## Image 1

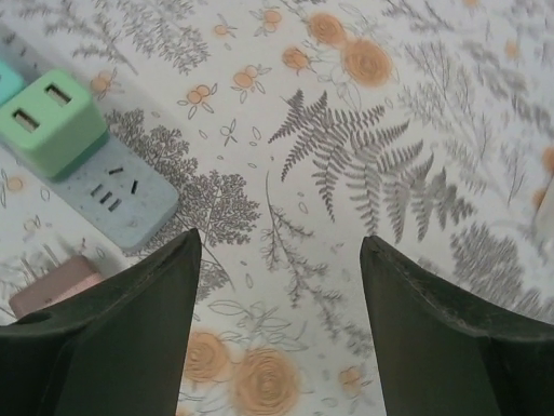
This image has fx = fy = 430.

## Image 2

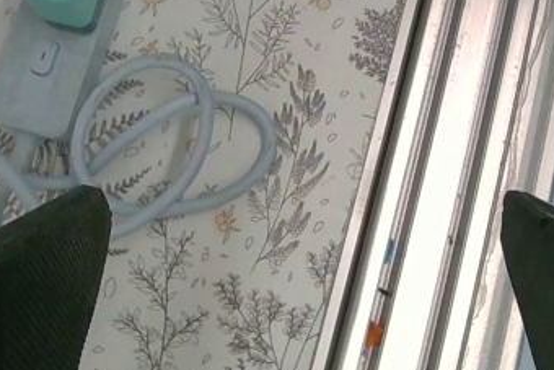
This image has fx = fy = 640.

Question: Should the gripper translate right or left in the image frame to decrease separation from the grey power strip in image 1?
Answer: Left

